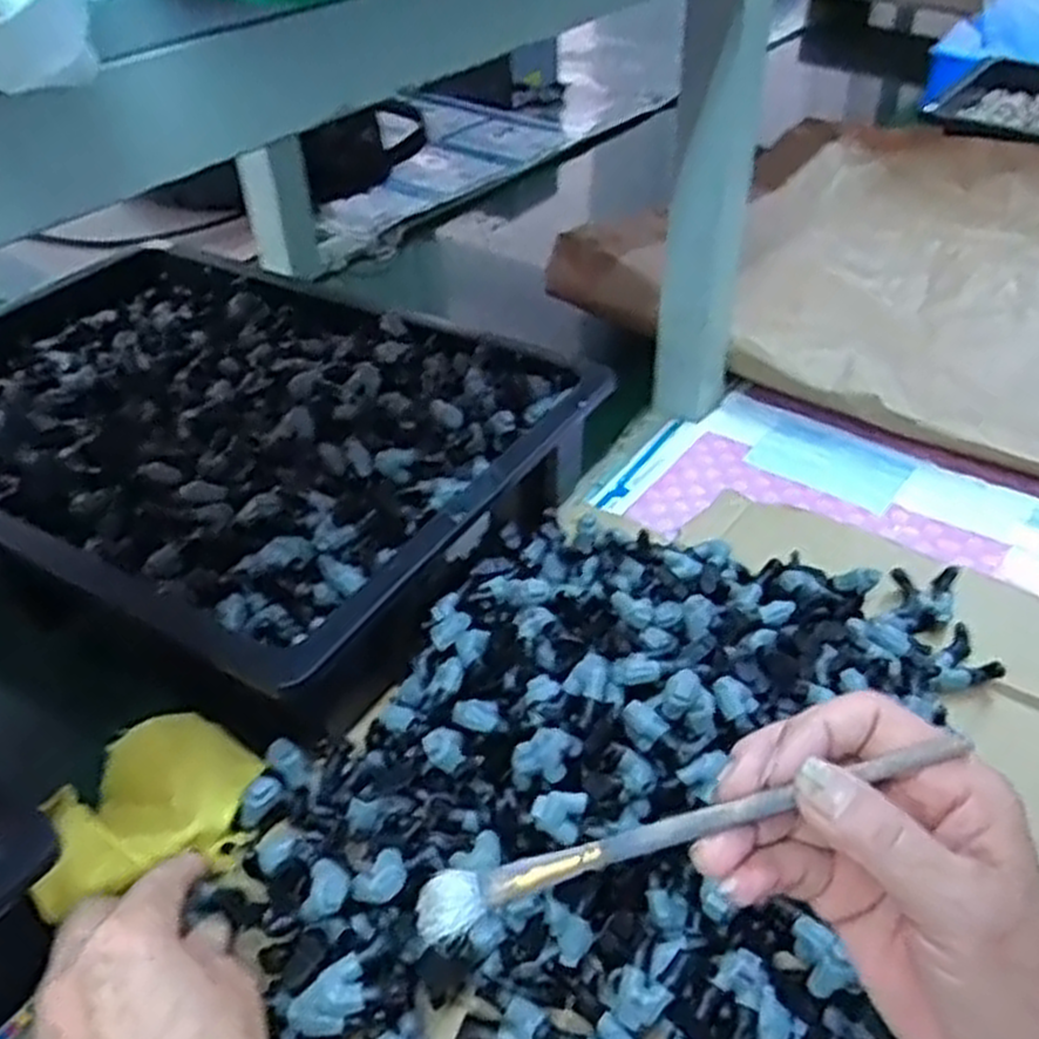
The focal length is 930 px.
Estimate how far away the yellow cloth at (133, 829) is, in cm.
43.3
